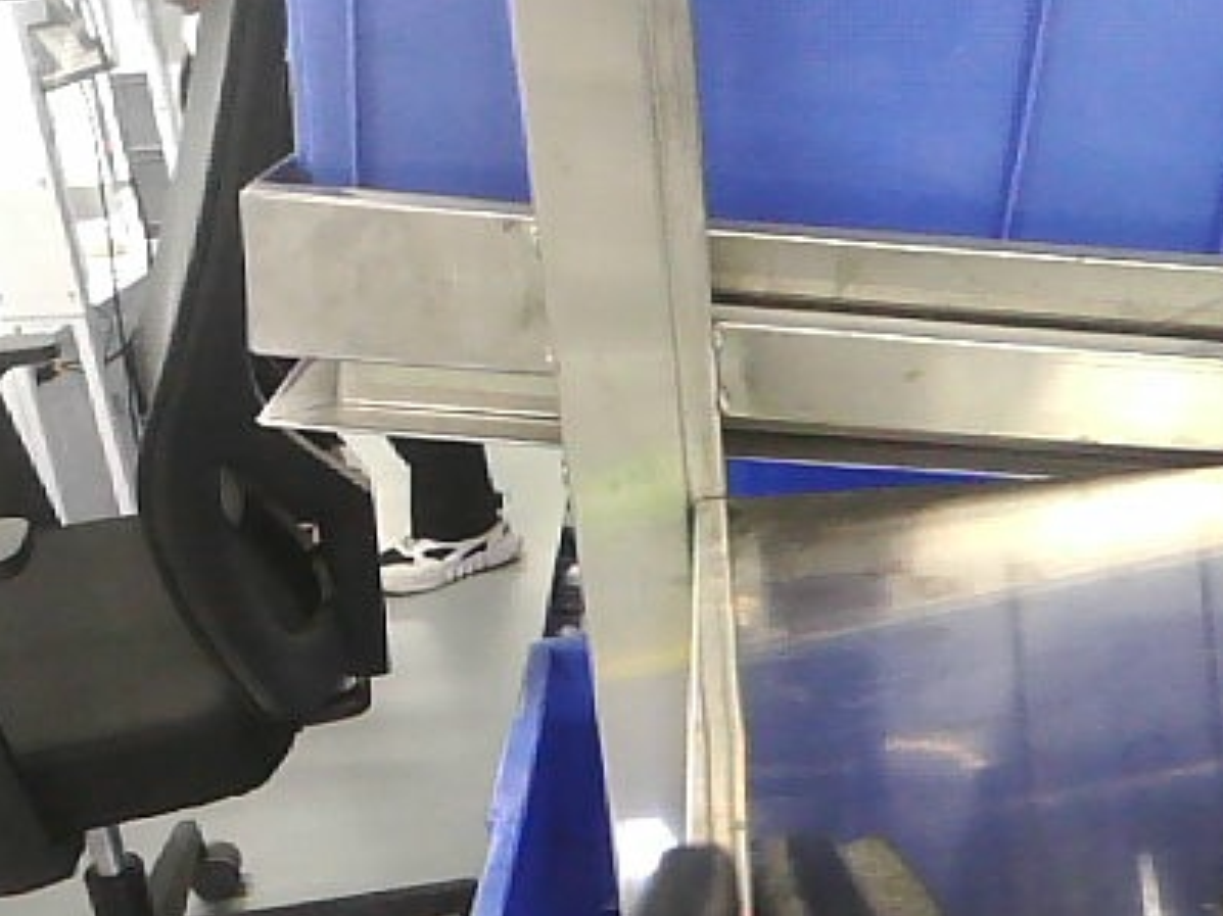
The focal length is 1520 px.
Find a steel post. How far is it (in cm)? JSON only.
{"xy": [611, 200], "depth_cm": 56.0}
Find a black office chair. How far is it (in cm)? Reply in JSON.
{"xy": [75, 632], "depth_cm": 118.0}
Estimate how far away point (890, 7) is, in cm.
63.4
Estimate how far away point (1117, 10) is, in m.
0.644
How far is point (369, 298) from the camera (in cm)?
62.3
